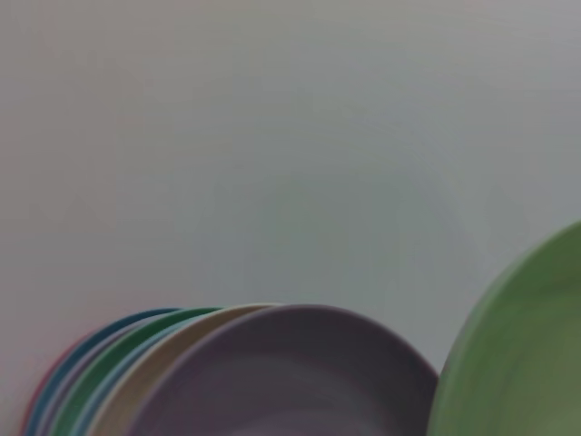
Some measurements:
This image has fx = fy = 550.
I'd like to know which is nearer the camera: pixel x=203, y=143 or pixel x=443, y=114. Closer: pixel x=203, y=143
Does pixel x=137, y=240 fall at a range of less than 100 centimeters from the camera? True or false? True
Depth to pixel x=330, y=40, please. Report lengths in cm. It's roughly 51.0 centimeters from the lens.
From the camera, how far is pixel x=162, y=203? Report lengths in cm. It's 44.3 centimeters away.
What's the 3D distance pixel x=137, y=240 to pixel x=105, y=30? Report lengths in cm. About 16.9 centimeters apart.
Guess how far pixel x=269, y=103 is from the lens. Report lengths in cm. It's about 48.4 centimeters away.
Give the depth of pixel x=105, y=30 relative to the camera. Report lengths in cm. 44.3 centimeters.
